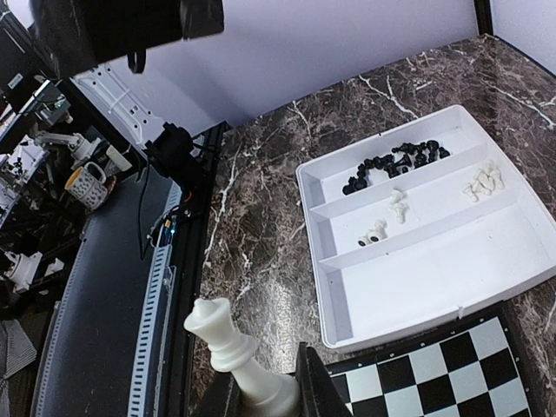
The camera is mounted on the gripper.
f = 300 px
**Ranking pixel (186, 57) and pixel (403, 80) by distance from the camera, which comes out farther? Tell me briefly.**
Looks like pixel (186, 57).

**Depth check: which is nearer the camera, pixel (291, 269) or pixel (413, 281)? Tell me briefly.**
Pixel (413, 281), by the look of it.

**Estimate the true distance between pixel (413, 281) and pixel (186, 57). Measure in cm. Tell me briefly.**
roughly 65 cm

**Say how far pixel (158, 318) is from pixel (403, 80). Measure in cm. Tell me briefly.**
About 63 cm, straight-line.

**Tell me the distance between the camera and pixel (158, 318). Measure in cm. Answer in a sentence.**
The depth is 44 cm.

**From the camera, how far is pixel (493, 48) in cm? Answer in a sentence.**
It's 45 cm away.

**What's the distance to pixel (474, 60) from the camera position in cm? Tell me briefly.**
About 45 cm.

